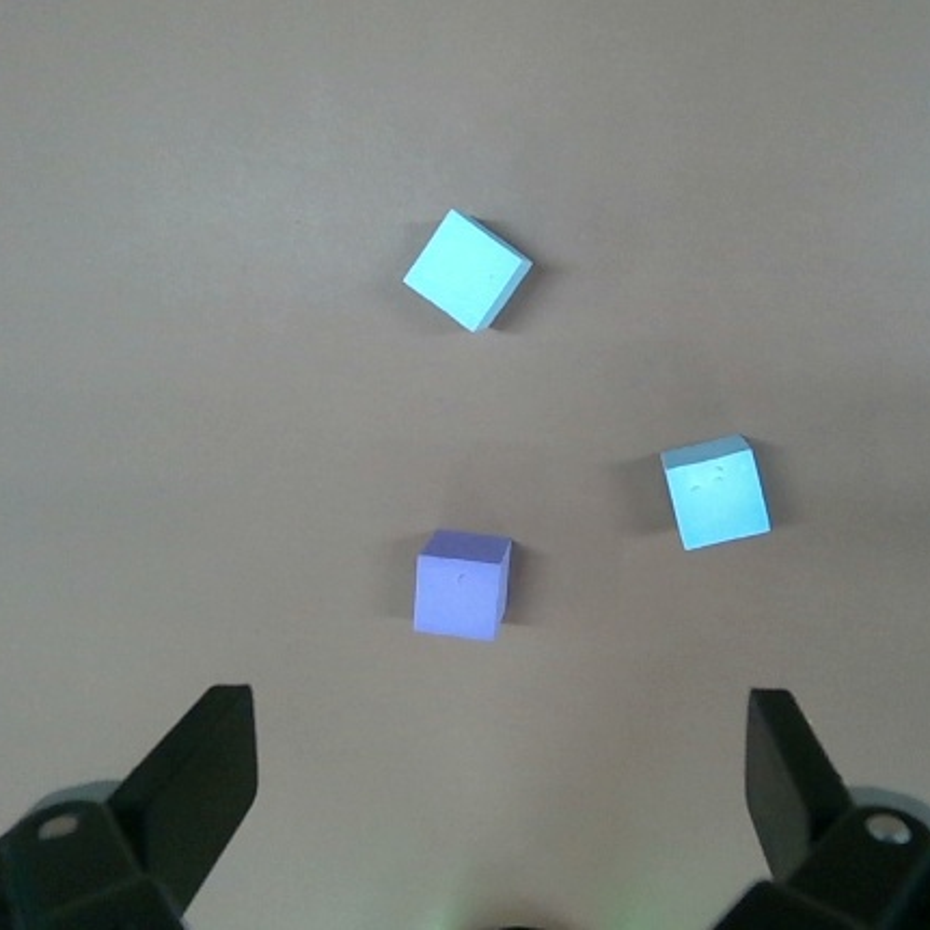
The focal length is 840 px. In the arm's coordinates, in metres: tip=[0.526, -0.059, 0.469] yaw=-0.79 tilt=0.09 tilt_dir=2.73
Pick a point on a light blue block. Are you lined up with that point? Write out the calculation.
Light blue block: pixel (467, 270)
Where the gripper would land: (594, 425)
Gap right in the image ≈ -0.080 m
Gap up in the image ≈ 0.115 m
Image right, in the arm's axes = (cos(yaw), sin(yaw)) = (cos(-0.79), sin(-0.79)) = (0.704, -0.710)
Image up, in the arm's axes = (-sin(yaw), cos(yaw)) = (0.710, 0.704)
Move = gap right × image right + gap up × image up = -0.080 × (0.704, -0.710) + 0.115 × (0.710, 0.704) = (0.025, 0.138) m
New position = tip + move = (0.526, -0.059) + (0.025, 0.138) = (0.551, 0.079) m
Distance to move = √(0.025² + 0.138²) = 0.140 m
Lined up (within 0.02 m)? 0.140 ≥ 0.02, so no
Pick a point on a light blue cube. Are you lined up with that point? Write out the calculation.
Light blue cube: pixel (710, 477)
Where the gripper would land: (594, 425)
Gap right in the image ≈ 0.081 m
Gap up in the image ≈ -0.030 m
Image right, in the arm's axes = (cos(yaw), sin(yaw)) = (cos(-0.79), sin(-0.79)) = (0.704, -0.710)
Image up, in the arm's axes = (-sin(yaw), cos(yaw)) = (0.710, 0.704)
Move = gap right × image right + gap up × image up = 0.081 × (0.704, -0.710) + (-0.030) × (0.710, 0.704) = (0.036, -0.079) m
New position = tip + move = (0.526, -0.059) + (0.036, -0.079) = (0.562, -0.138) m
Distance to move = √(0.036² + (-0.079)²) = 0.087 m
Lined up (within 0.02 m)? 0.087 ≥ 0.02, so no
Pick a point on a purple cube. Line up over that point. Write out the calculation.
Purple cube: pixel (462, 568)
Where the gripper would land: (594, 425)
Gap right in the image ≈ -0.094 m
Gap up in the image ≈ -0.094 m
Image right, in the arm's axes = (cos(yaw), sin(yaw)) = (cos(-0.79), sin(-0.79)) = (0.704, -0.710)
Image up, in the arm's axes = (-sin(yaw), cos(yaw)) = (0.710, 0.704)
Move = gap right × image right + gap up × image up = -0.094 × (0.704, -0.710) + (-0.094) × (0.710, 0.704) = (-0.133, 0.001) m
New position = tip + move = (0.526, -0.059) + (-0.133, 0.001) = (0.393, -0.058) m
Distance to move = √((-0.133)² + 0.001²) = 0.133 m
Lined up before moving (within 0.02 m)? 0.133 ≥ 0.02, so no
